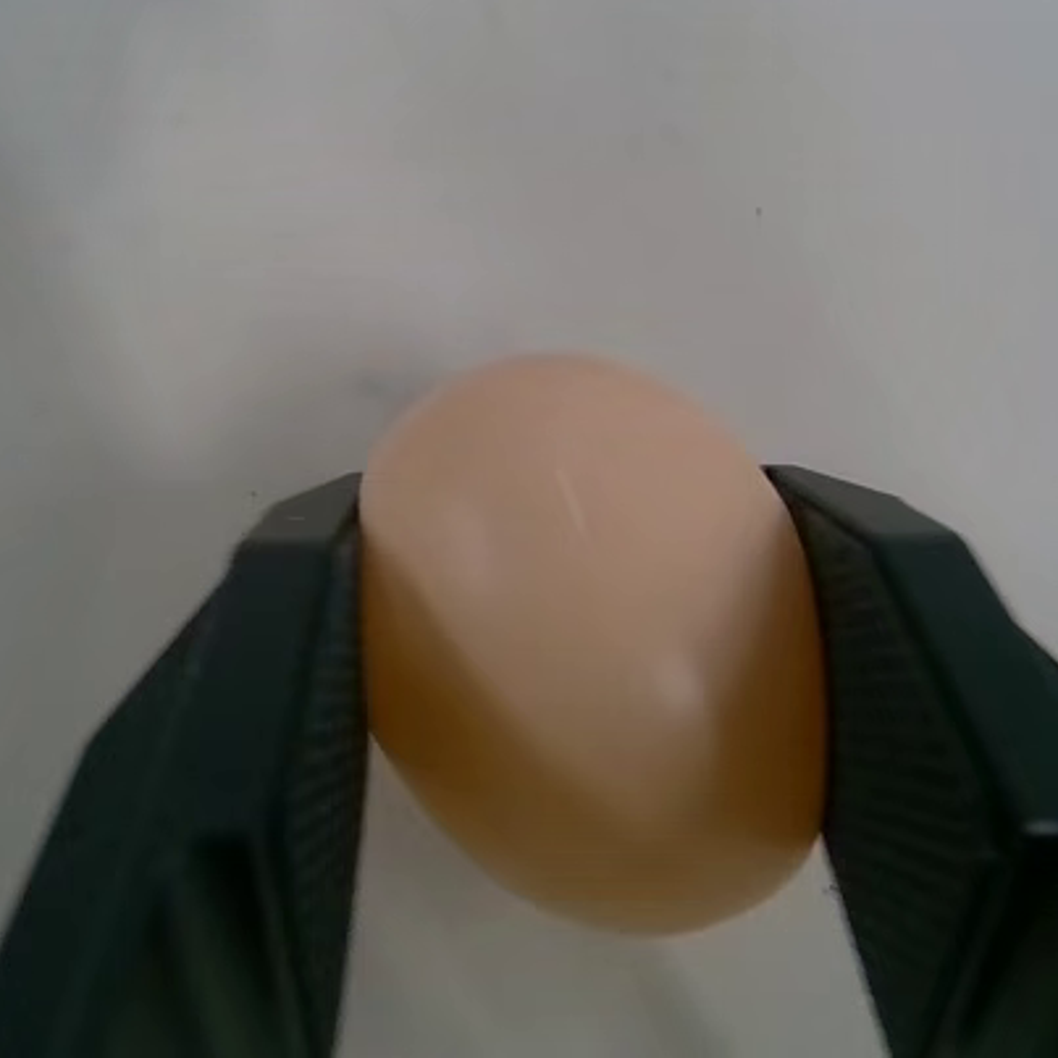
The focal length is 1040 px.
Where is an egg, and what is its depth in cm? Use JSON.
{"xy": [589, 634], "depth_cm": 7.5}
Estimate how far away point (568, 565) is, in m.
0.077
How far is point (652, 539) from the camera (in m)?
0.079
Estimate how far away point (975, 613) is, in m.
0.067
